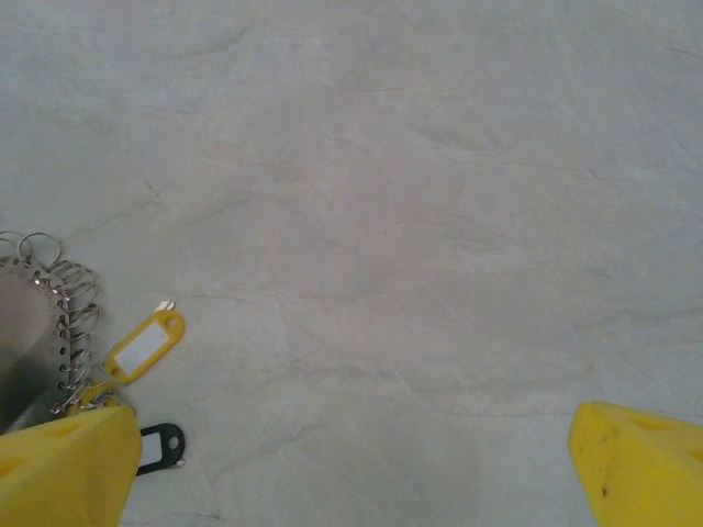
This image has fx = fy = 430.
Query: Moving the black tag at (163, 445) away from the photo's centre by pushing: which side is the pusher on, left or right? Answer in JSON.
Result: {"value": "right"}
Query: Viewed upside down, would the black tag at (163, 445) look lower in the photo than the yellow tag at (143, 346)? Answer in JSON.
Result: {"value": "no"}
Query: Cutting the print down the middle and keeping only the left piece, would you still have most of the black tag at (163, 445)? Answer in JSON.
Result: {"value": "yes"}
